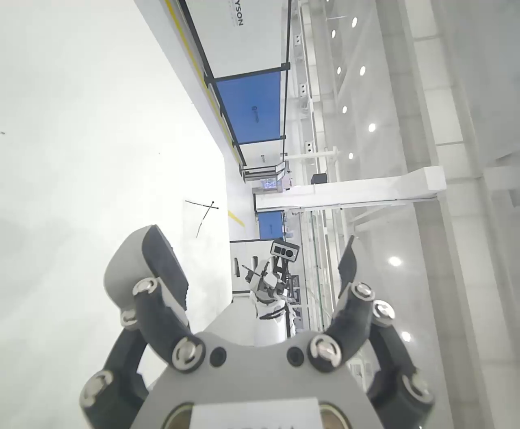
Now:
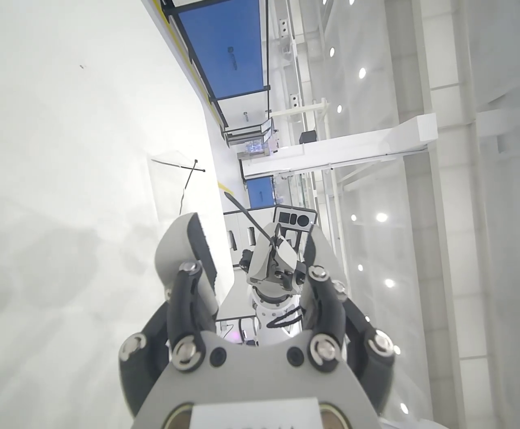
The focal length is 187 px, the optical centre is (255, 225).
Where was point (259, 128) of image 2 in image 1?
[273, 168]
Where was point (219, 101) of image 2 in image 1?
[240, 145]
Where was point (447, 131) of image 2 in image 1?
[455, 182]
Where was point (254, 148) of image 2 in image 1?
[268, 185]
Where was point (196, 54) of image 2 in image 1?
[226, 109]
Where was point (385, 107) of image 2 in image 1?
[394, 157]
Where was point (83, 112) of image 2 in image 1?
[152, 176]
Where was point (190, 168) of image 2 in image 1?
[208, 206]
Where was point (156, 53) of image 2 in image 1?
[195, 131]
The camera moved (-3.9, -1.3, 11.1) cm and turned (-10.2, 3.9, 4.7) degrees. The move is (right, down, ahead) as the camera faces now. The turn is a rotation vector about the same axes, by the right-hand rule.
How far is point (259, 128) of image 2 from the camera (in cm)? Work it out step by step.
Same point in image 1: (273, 168)
Lens distortion: small
Without the rotation = (273, 168) rotated by (10.2, -3.9, -4.7) degrees = (255, 129)
Disparity in x = 255 - 259 = -4 px, too small to triangulate
Depth ~ 365.4 cm
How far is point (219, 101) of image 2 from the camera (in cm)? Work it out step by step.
Same point in image 1: (240, 145)
Lens distortion: small
Without the rotation = (240, 145) rotated by (10.2, -3.9, -4.7) degrees = (216, 103)
Disparity in x = 216 - 219 = -3 px, too small to triangulate
Depth ~ 299.8 cm
